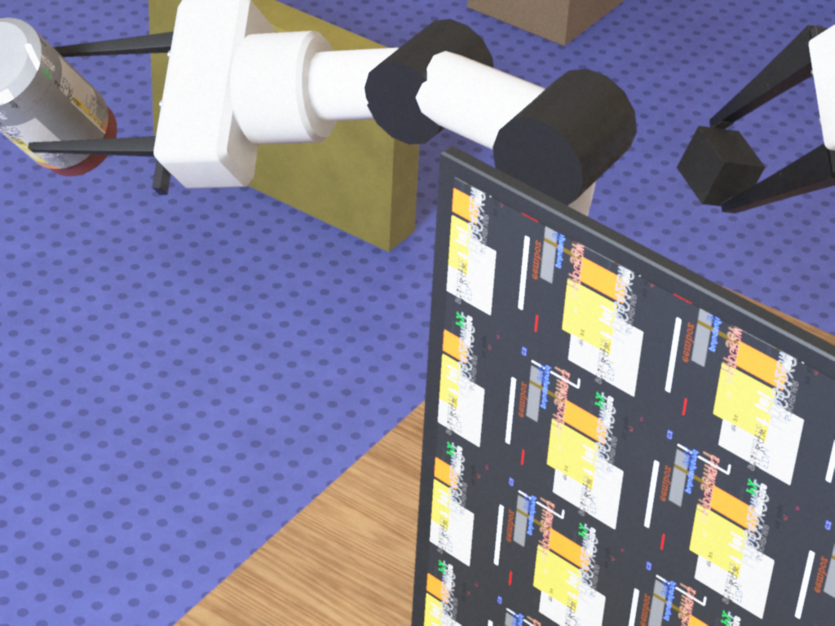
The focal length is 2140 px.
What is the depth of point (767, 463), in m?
0.866
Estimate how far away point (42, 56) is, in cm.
131.9
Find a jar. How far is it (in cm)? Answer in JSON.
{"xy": [48, 100], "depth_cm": 133.3}
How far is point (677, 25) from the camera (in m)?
3.315
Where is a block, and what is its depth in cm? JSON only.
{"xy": [719, 165], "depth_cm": 146.9}
